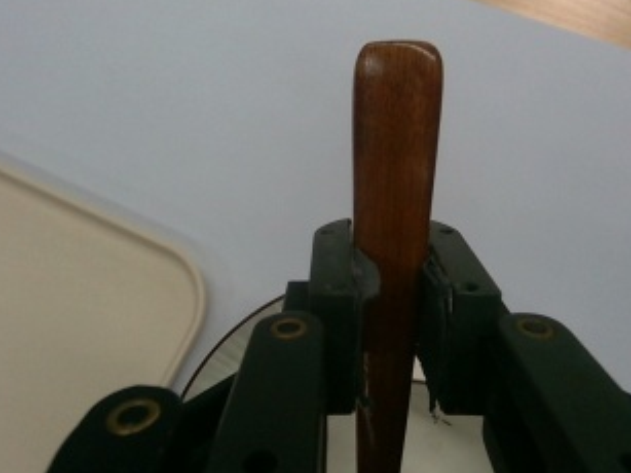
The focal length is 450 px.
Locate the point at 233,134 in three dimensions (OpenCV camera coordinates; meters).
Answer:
(-0.048, -0.060, 0.268)

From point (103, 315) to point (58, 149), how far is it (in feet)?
0.359

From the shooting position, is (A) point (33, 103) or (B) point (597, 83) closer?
(B) point (597, 83)

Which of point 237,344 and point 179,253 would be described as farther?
point 179,253

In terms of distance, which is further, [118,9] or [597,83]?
[118,9]

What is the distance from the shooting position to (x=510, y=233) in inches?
9.30

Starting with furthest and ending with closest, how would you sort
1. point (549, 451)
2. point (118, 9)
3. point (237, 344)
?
point (118, 9) > point (237, 344) > point (549, 451)

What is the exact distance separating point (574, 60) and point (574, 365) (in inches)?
10.69

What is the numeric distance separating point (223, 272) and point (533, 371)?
0.646ft

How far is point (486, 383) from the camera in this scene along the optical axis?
76 millimetres

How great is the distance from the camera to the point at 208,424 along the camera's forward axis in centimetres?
6.6

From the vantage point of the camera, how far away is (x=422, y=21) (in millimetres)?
284

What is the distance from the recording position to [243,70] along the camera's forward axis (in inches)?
11.09

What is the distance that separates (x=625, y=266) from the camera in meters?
0.225

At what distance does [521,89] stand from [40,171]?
29.0cm

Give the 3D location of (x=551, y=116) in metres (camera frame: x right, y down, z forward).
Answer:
(0.141, -0.072, 0.256)

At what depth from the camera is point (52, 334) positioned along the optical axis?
0.770ft

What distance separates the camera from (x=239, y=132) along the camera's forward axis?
268mm

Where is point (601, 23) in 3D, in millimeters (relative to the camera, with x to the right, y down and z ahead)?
(201, -150, 299)

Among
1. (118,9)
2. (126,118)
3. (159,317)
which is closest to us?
(159,317)

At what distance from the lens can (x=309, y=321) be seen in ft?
0.243

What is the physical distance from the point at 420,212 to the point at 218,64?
0.792 feet

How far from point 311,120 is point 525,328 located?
21.6cm
